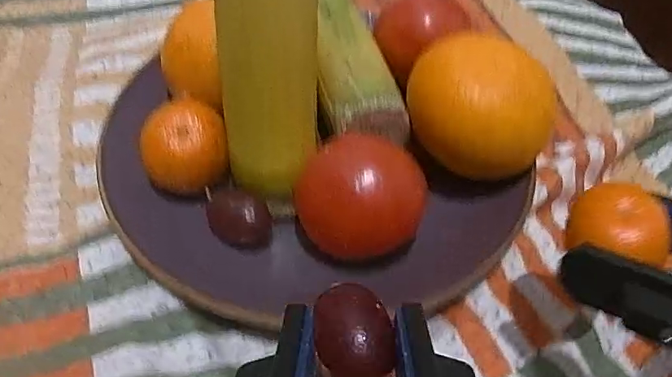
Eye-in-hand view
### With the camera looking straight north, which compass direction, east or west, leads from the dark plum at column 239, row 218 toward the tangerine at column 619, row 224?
east

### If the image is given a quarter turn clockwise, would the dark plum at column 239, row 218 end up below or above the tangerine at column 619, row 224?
above

